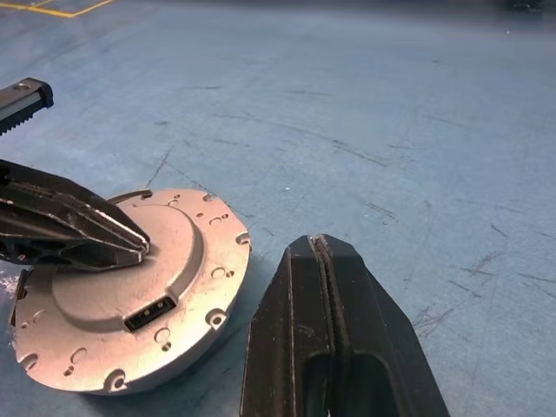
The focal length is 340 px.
* **point (209, 294) depth (from camera):** 129 mm
* **point (234, 142) depth (from camera):** 276 mm
* **point (17, 357) depth (from camera):** 120 mm
* **point (268, 147) depth (from camera):** 265 mm
